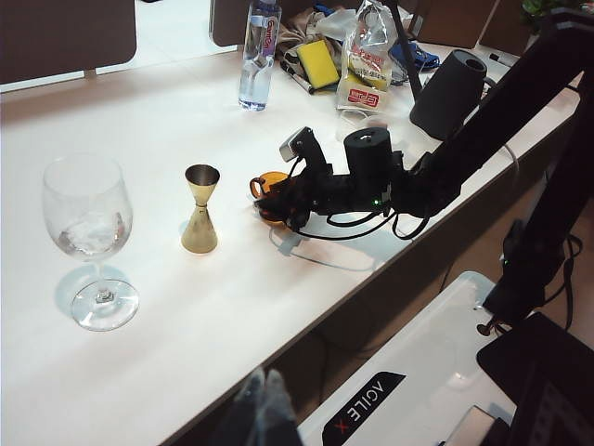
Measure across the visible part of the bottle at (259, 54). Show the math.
True span ≈ 6.2 cm
Opposite edges: (243, 52), (273, 56)
Span in the image = √((273 − 243)² + (56 − 52)²) = 30 px
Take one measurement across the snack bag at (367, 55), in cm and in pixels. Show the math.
True span ≈ 10.8 cm
Opposite edges: (343, 52), (390, 58)
Span in the image = √((390 − 343)² + (58 − 52)²) = 47 px
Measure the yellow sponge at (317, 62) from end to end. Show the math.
True span ≈ 10.4 cm
Opposite edges: (309, 44), (327, 85)
Span in the image = √((327 − 309)² + (85 − 44)²) = 45 px
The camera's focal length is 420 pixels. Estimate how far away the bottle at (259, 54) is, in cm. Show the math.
Distance from the camera = focal length × true span ÷ span in the image = 420 × 6.2 ÷ 30 = 86.8 cm
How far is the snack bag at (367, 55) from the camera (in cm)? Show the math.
Distance from the camera = focal length × true span ÷ span in the image = 420 × 10.8 ÷ 47 = 96.5 cm
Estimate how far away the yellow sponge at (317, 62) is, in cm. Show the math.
Distance from the camera = focal length × true span ÷ span in the image = 420 × 10.4 ÷ 45 = 97.1 cm
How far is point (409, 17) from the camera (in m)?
1.370
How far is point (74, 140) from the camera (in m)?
0.720
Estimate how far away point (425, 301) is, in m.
1.595
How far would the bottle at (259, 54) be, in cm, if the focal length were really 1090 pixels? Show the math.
Distance from the camera = focal length × true span ÷ span in the image = 1090 × 6.2 ÷ 30 = 225.3 cm
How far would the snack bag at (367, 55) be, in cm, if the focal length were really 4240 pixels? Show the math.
Distance from the camera = focal length × true span ÷ span in the image = 4240 × 10.8 ÷ 47 = 974.3 cm
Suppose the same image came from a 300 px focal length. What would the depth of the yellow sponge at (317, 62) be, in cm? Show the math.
Distance from the camera = focal length × true span ÷ span in the image = 300 × 10.4 ÷ 45 = 69.3 cm
